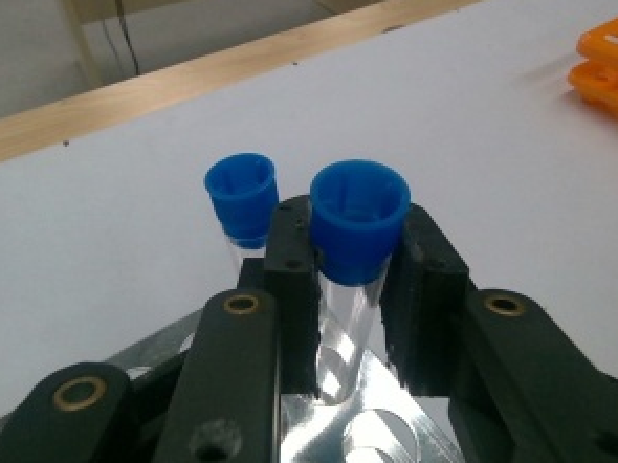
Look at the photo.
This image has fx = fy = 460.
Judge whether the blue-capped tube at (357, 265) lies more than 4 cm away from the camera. yep
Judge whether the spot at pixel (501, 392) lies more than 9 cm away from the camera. nope
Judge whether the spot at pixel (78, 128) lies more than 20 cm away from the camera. yep
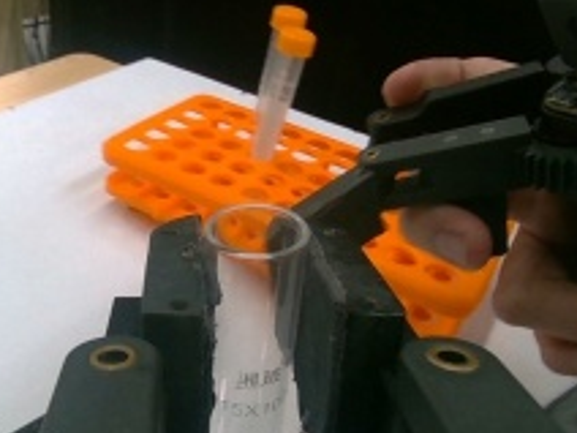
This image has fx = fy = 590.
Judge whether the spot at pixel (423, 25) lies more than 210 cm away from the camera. nope
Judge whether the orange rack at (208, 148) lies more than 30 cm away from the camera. yep
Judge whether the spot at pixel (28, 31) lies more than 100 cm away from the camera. yep
